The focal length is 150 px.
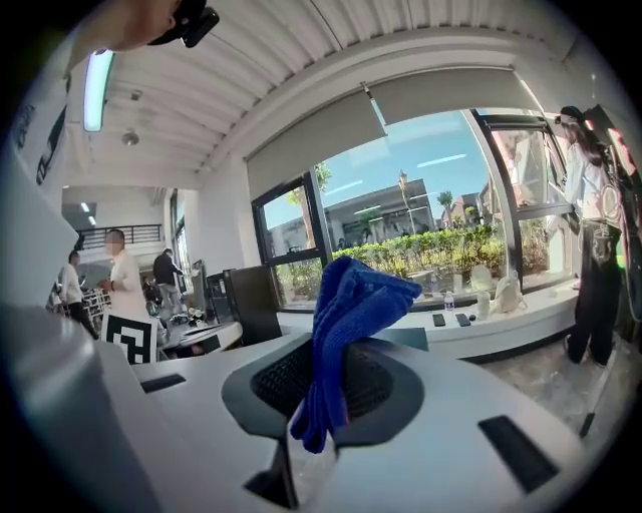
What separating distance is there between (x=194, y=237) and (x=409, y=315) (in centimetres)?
366.1

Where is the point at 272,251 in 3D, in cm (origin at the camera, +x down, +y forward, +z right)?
(-8.4, 192.3, -68.5)

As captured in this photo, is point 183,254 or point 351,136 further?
point 183,254

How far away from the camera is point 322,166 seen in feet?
4.65

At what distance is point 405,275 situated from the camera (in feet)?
4.17

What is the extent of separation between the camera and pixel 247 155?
5.796 feet

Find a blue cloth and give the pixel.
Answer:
[346, 322]

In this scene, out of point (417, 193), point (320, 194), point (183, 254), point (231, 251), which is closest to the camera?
point (417, 193)

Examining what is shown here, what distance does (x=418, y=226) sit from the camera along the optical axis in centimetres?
111.7

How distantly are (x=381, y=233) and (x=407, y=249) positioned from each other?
269 mm

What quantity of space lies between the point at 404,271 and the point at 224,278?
1483 millimetres

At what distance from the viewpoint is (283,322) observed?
1.60 metres

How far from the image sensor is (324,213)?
150.3 centimetres

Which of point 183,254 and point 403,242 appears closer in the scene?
point 403,242

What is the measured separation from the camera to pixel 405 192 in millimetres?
1119

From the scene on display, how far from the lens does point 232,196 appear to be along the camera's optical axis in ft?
5.49

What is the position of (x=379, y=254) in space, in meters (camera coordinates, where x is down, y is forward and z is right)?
(-0.031, 1.336, 0.503)

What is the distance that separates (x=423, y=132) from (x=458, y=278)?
1.30 metres
